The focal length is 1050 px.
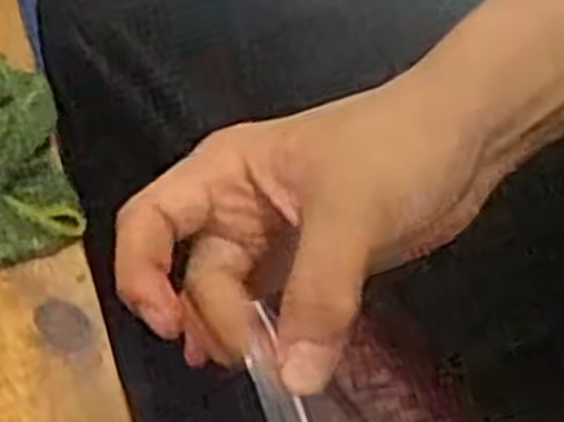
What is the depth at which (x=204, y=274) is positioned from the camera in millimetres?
348

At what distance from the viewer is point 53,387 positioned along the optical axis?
1.997 feet

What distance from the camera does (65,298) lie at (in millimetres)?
623

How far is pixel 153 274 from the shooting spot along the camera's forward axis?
319 mm

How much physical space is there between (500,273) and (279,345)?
7.69 inches

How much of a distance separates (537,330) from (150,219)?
8.97 inches

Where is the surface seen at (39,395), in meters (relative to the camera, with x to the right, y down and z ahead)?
(-0.142, 0.108, 0.606)

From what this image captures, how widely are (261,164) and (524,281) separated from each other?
19.3cm

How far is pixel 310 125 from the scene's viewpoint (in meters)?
0.36

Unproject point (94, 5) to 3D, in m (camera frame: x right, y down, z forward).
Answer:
(-0.113, -0.124, 0.632)

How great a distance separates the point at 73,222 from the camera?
24.97 inches

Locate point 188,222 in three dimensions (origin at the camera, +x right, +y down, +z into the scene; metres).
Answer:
(-0.030, 0.004, 0.342)

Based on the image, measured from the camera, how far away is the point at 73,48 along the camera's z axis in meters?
0.64

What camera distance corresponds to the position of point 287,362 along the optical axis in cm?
32.3

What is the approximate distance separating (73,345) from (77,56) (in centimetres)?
17.6

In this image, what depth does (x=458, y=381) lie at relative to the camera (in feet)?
1.60

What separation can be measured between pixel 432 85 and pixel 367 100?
0.02 m

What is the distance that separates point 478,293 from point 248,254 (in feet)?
0.55
